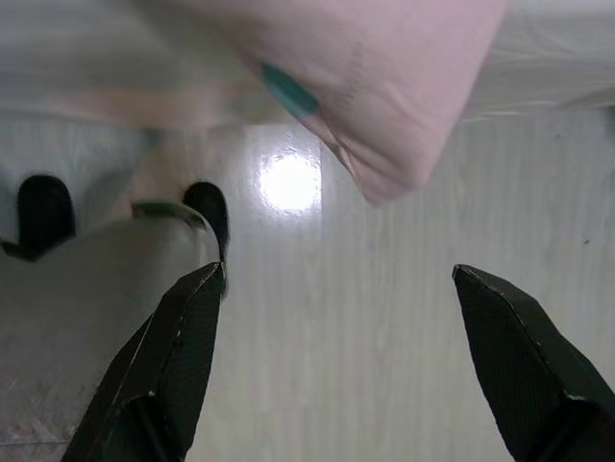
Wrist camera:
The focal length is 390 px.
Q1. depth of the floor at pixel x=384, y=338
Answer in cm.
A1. The floor at pixel x=384, y=338 sits about 68.7 cm away.

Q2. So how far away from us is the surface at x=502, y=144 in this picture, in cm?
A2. Roughly 64.4 cm.

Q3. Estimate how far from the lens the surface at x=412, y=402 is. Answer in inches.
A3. The camera is 28.6 in from the surface at x=412, y=402.

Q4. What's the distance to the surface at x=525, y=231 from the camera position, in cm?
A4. Approximately 69.9 cm.

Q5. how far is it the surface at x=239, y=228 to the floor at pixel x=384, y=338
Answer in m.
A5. I'd say 0.321 m.

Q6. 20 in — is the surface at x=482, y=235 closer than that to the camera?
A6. no

